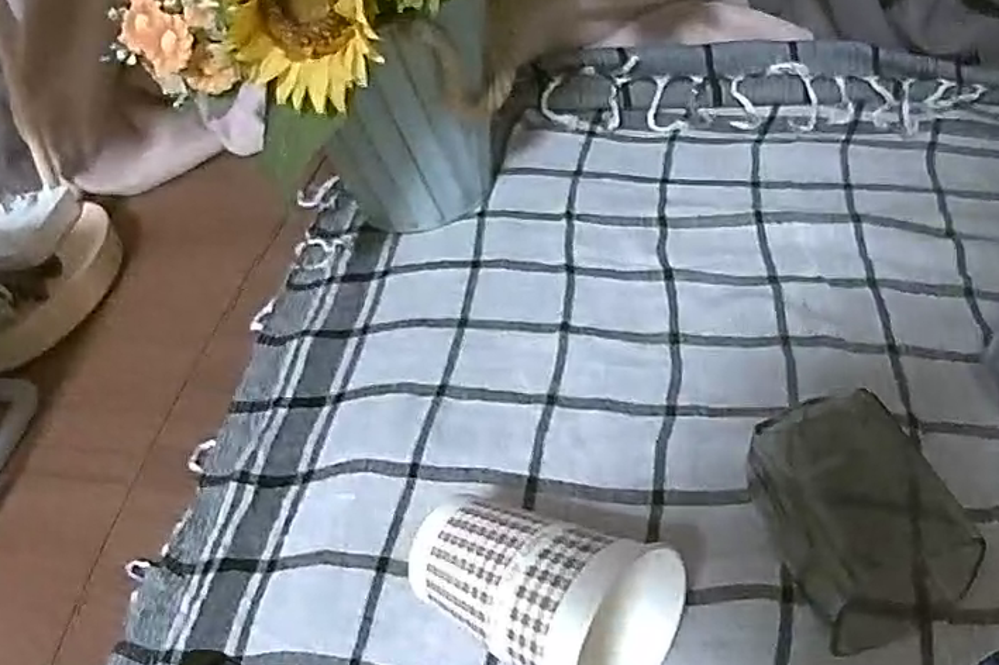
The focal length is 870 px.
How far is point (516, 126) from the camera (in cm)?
61.5
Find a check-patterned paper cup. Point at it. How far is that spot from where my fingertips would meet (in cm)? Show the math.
Where the fingertips would meet: at (607, 635), depth ≈ 13.1 cm
Check-patterned paper cup: at (584, 609), depth ≈ 28.4 cm
Ahead = object depth - fingertip depth = 28.4 - 13.1 = 15.3 cm
Right of the fingertips ≈ -0.8 cm
Down from the fingertips ≈ 3.2 cm
Total distance = √(ahead² + right² + down²) = √(15.3² + (-0.8)² + 3.2²) = 15.7 cm
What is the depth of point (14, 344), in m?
0.51
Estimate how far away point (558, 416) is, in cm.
43.1
